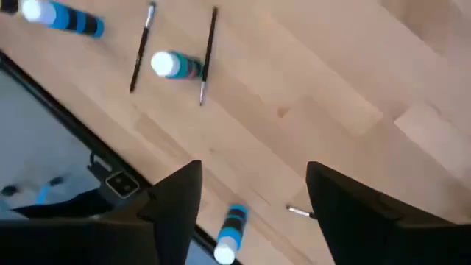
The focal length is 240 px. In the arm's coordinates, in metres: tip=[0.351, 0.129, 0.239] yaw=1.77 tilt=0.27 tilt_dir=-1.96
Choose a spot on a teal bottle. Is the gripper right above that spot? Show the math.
Teal bottle: at (173, 65)
Going straight down, the gripper lands at: (281, 109)
Gap right in the image ≈ -0.115 m
Gap up in the image ≈ 0.057 m
Image right, in the arm's axes = (cos(yaw), sin(yaw)) = (cos(1.77), sin(1.77)) = (-0.198, 0.980)
Image up, in the arm's axes = (-sin(yaw), cos(yaw)) = (-0.980, -0.198)
Move = gap right × image right + gap up × image up = -0.115 × (-0.198, 0.980) + 0.057 × (-0.980, -0.198) = (-0.033, -0.124) m
Goal = tip + move = (0.351, 0.129) + (-0.033, -0.124) = (0.318, 0.005) m
Length of the move = √((-0.033)² + (-0.124)²) = 0.128 m
Lined up (within 0.02 m)? 0.128 ≥ 0.02, so no
